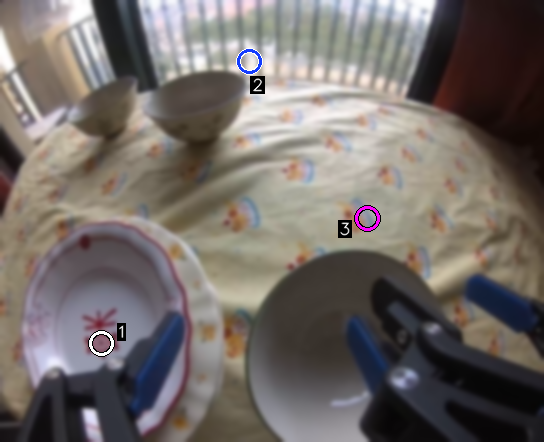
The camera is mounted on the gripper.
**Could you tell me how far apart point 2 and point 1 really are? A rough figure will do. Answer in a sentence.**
My estimate is 85 inches.

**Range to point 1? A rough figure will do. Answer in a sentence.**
That's 6 inches.

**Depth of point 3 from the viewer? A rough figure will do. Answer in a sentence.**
It's about 10 inches away.

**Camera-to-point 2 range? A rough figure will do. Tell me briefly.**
Looks like 69 inches.

